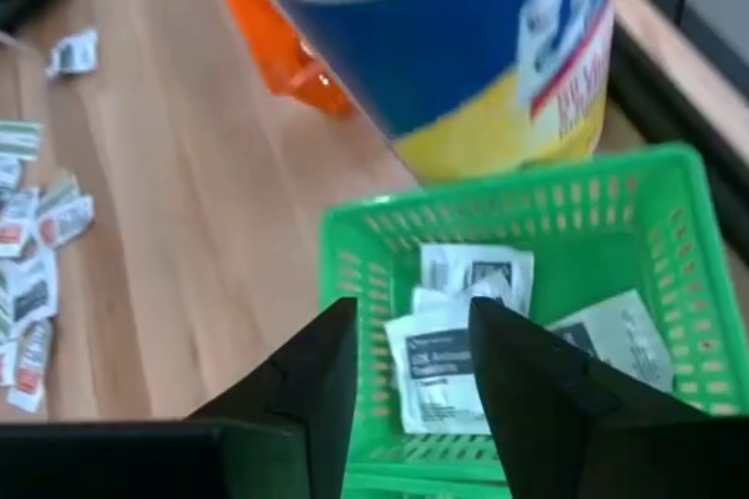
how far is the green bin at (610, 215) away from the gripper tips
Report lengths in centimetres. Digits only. 14.3
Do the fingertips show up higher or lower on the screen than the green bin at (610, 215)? lower
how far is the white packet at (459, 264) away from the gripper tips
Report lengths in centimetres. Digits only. 12.9
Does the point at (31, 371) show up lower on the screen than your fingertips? yes
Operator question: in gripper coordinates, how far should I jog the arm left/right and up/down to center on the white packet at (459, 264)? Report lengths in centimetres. 3.2 right; 4.2 down
